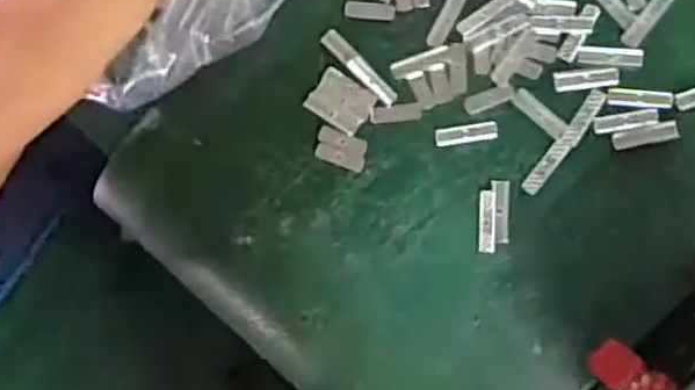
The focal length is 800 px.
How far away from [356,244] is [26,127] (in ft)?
0.533

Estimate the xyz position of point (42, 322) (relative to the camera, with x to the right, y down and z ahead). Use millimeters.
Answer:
(-443, 185, 1163)

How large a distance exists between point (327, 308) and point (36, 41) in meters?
0.181

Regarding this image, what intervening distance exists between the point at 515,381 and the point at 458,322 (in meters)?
0.040

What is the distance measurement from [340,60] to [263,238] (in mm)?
99

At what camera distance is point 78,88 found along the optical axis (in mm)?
356

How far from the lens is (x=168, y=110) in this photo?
16.42 inches

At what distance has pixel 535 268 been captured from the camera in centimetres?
39.2

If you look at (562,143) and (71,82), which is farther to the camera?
(562,143)

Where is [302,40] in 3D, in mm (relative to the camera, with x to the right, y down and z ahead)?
(-23, -80, 412)

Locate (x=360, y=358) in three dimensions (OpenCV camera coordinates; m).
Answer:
(0.006, 0.080, 0.392)

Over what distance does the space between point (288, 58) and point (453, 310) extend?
153 mm

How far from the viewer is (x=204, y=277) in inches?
16.43

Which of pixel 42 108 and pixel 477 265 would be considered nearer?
pixel 42 108

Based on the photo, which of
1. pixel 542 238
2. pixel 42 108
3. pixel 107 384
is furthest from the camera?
pixel 107 384

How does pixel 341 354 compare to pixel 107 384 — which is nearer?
pixel 341 354

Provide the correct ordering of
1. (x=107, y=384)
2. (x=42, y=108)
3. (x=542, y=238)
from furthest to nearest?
(x=107, y=384) → (x=542, y=238) → (x=42, y=108)

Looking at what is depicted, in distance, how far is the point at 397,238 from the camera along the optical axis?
1.308 feet

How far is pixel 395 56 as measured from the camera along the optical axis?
40.4 cm

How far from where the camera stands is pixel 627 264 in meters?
0.380

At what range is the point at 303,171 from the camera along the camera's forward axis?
0.408 meters

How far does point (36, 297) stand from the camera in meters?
1.168

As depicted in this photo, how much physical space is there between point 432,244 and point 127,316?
87.3 cm
